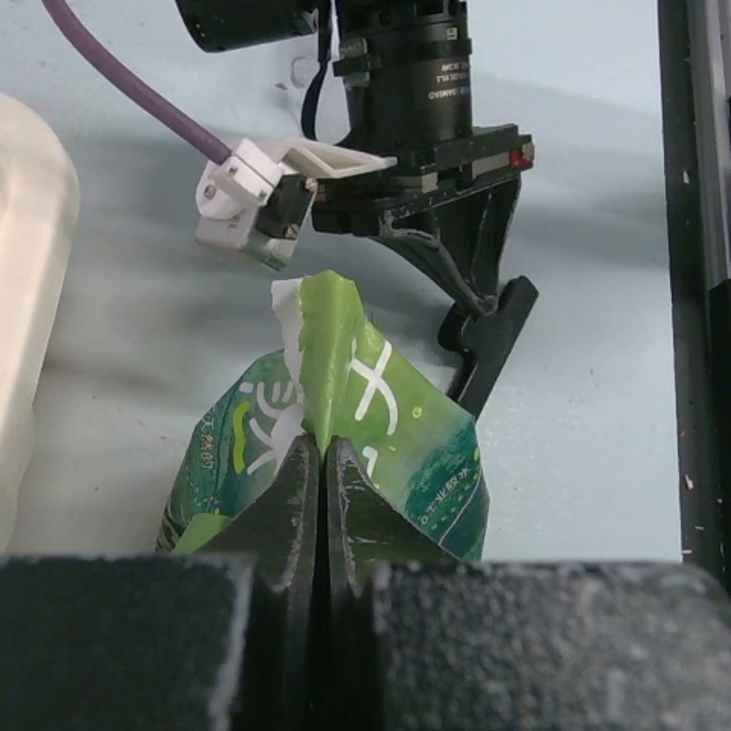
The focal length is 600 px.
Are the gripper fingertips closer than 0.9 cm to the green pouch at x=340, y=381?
No.
